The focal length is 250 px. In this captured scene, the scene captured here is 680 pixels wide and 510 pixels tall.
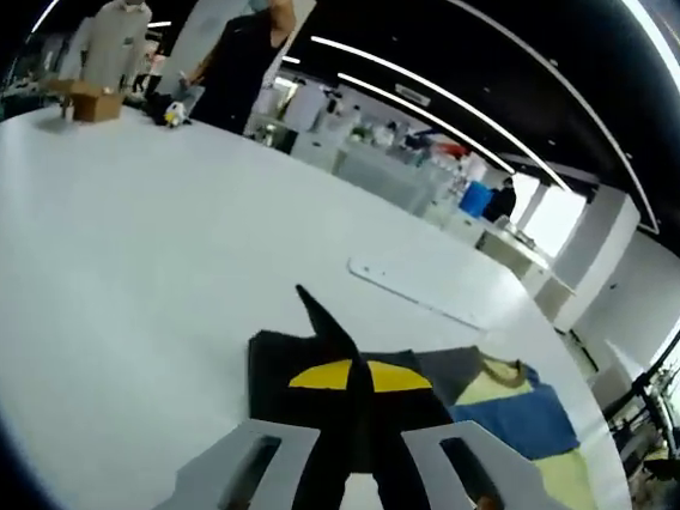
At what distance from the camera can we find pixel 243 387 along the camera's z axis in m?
0.174

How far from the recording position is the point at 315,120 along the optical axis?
2.235 meters

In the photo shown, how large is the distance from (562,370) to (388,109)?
6.516m

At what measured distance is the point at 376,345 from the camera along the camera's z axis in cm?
28.1

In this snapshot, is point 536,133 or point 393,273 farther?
point 536,133

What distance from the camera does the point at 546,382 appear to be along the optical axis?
1.078ft

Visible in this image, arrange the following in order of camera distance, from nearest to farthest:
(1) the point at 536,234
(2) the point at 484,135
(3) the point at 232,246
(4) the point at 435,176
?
(3) the point at 232,246, (4) the point at 435,176, (1) the point at 536,234, (2) the point at 484,135

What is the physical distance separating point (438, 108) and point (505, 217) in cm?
349.4

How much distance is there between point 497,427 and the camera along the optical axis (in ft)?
0.677

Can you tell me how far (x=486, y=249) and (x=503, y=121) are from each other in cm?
292.0

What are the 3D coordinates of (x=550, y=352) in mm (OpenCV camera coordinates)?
(525, 250, 441)

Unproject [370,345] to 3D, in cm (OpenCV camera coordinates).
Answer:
(3.4, 10.3, 27.7)

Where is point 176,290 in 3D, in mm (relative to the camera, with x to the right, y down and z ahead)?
(-169, 36, 220)

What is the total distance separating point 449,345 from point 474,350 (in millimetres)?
49

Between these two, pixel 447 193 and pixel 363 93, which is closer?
pixel 447 193

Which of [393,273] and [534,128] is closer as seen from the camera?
[393,273]

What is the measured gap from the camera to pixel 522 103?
8.961 feet

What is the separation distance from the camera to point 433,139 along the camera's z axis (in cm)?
567.7

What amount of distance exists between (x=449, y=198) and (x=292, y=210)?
2.137m

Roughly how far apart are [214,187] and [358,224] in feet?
1.094

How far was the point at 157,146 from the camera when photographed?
50.7 cm

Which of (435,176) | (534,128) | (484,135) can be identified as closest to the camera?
(435,176)

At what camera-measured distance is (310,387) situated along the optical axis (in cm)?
8.5
